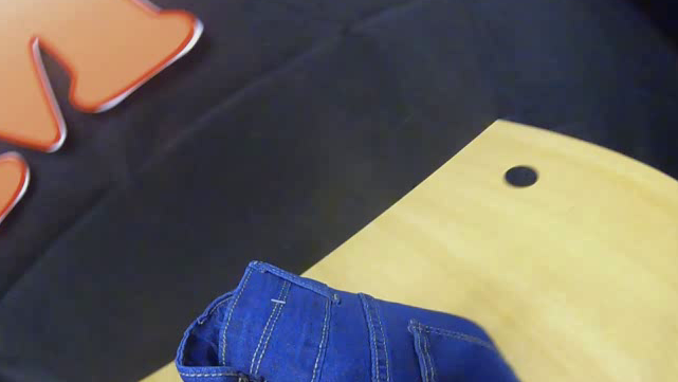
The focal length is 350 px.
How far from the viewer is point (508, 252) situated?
320 mm

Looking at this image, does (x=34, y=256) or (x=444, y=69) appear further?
(x=444, y=69)

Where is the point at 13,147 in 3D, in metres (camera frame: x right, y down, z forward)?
(-0.311, -0.074, 0.222)

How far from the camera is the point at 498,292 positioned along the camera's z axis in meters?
0.287

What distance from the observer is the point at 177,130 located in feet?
0.981

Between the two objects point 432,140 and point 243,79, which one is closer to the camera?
point 243,79

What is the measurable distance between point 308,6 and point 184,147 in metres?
0.217

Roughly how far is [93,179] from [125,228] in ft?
0.232

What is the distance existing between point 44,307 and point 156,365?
19.9cm

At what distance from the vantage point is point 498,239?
0.339 m

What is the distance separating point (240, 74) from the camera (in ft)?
1.012

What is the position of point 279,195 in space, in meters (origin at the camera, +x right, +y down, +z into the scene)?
(-0.066, 0.005, 0.376)

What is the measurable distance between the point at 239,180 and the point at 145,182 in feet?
0.323

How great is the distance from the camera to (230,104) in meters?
0.314

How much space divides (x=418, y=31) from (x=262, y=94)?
0.236m

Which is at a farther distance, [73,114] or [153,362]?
[153,362]

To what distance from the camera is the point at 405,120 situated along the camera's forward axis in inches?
16.82

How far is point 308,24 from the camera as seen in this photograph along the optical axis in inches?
12.60

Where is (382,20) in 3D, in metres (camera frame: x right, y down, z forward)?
(0.071, -0.233, 0.363)

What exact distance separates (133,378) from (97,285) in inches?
8.36

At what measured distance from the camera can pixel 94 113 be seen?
257mm
